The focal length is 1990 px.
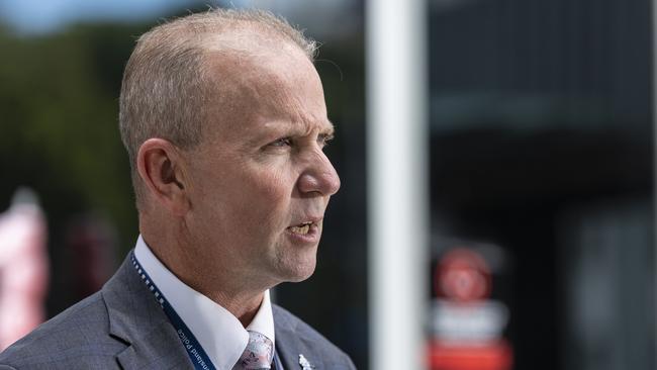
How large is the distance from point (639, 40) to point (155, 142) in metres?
8.88

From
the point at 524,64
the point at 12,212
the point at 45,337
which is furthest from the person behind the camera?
the point at 524,64

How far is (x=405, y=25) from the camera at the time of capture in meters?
10.5

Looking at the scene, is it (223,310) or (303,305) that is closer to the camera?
(223,310)

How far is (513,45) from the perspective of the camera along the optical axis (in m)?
10.9

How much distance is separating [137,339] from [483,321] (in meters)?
8.06

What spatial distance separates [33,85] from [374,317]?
2.52 m

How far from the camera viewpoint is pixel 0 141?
27.4 feet

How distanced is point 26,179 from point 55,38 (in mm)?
642

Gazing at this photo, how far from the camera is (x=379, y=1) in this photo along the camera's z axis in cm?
1038

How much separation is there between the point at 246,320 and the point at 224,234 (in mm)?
166

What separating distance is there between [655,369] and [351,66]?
9.22ft

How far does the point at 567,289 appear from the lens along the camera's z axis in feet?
35.8

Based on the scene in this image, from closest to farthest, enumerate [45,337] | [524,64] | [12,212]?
1. [45,337]
2. [12,212]
3. [524,64]

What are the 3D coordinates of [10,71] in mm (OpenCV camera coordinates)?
(-1349, -483, 8446)

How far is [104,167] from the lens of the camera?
344 inches

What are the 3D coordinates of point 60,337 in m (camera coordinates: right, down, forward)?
(-0.34, 0.19, 2.55)

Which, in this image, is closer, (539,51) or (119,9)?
(119,9)

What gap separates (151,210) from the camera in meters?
2.79

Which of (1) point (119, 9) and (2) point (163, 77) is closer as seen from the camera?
(2) point (163, 77)

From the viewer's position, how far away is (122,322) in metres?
2.64

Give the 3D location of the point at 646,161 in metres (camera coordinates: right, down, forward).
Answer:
(1.77, -0.13, 11.08)

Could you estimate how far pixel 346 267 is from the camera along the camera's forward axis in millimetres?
9941
